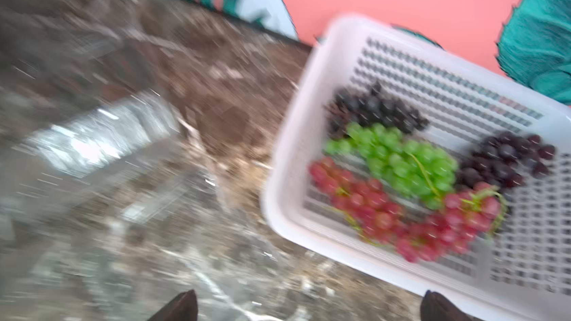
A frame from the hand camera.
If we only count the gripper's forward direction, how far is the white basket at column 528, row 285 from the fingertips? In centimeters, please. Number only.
12.9
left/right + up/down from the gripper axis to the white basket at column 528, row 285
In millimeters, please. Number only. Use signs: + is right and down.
(265, 146)
